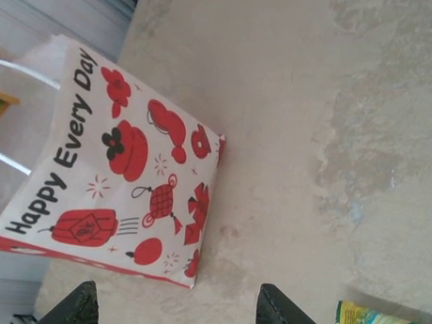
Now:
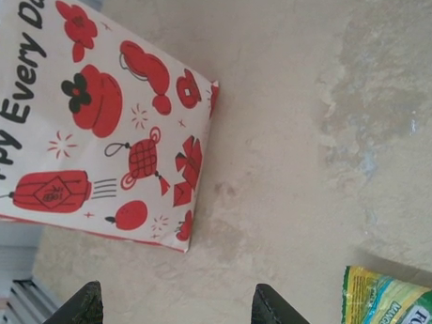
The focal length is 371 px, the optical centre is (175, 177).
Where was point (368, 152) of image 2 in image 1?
[356, 203]
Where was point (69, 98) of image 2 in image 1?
[107, 147]
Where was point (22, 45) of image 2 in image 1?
[74, 104]
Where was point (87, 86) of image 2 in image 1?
[121, 138]
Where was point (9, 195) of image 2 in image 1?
[50, 229]
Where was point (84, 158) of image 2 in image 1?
[115, 198]
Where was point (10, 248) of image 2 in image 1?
[14, 282]
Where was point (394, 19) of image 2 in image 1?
[375, 94]
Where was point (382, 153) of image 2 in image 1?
[367, 204]
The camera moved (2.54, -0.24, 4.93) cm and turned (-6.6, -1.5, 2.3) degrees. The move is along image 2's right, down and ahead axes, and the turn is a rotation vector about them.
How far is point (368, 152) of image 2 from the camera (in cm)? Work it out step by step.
In image 1: (356, 203)
Lens distortion: small
Corrected for the turn = (356, 203) rotated by (6.6, 1.5, -2.3) degrees = (368, 153)
Disparity in y = 153 - 152 = 1 px, too small to triangulate
Depth ≈ 30.8 cm
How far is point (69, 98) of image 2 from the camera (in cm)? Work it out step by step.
In image 1: (107, 147)
Lens distortion: small
Corrected for the turn = (107, 147) rotated by (6.6, 1.5, -2.3) degrees = (114, 106)
Disparity in x = 114 - 69 = 45 px
Pixels from centre = 114 - 175 = -61 px
Depth = (focal length · move right - pixels from centre · move ahead) / disparity = (371 · 2.54 - (-61) · 4.93) / 45 = (942.34 - (-300.73)) / 45 = 1243.07 / 45 = 27.6 cm
